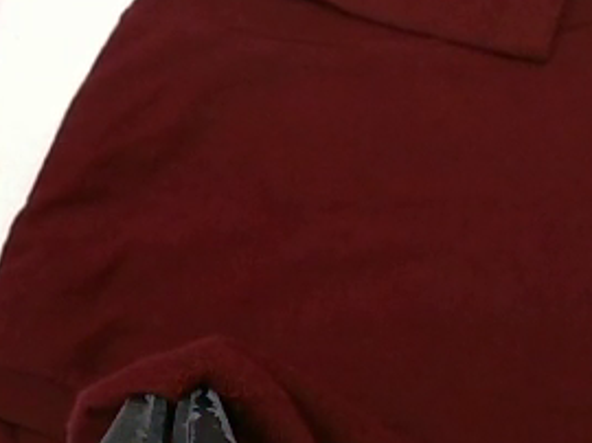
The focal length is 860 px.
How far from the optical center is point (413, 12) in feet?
1.029

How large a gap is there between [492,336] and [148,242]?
11.8 cm

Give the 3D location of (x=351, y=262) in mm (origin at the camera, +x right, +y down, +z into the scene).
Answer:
(18, 14, 285)

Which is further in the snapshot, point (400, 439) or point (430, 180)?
point (430, 180)

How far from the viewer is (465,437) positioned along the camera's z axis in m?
0.260

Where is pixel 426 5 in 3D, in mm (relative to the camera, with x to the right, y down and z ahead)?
(46, -77, 314)

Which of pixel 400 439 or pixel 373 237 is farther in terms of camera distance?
pixel 373 237

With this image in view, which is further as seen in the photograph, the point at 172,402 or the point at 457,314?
the point at 457,314

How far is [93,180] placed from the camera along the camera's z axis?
0.301 metres

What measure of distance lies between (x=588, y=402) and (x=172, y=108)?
0.557 ft

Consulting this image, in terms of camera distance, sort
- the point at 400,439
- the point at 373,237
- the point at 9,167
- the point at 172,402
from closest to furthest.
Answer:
the point at 172,402, the point at 400,439, the point at 373,237, the point at 9,167

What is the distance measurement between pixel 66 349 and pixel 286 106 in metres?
0.114

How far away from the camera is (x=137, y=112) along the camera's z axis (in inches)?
12.12

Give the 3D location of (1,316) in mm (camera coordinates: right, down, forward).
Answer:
(-101, 33, 284)

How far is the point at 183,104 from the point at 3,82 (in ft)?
0.262

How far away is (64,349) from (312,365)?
0.083m

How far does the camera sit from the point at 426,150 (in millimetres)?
297

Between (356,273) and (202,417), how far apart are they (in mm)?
163

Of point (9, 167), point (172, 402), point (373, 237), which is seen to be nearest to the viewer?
point (172, 402)

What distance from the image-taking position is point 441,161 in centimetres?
29.5

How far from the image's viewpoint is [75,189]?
0.985ft

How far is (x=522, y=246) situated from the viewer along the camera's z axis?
0.920ft

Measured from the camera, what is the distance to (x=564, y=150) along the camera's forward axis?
0.954 ft
